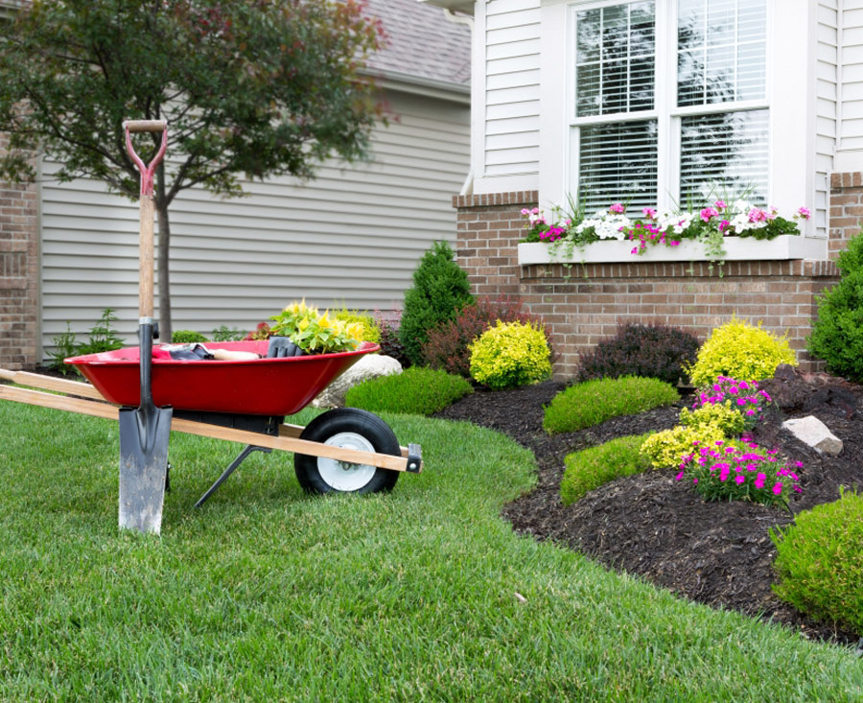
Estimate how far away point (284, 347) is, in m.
4.414
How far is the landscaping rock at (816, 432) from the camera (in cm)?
479.3
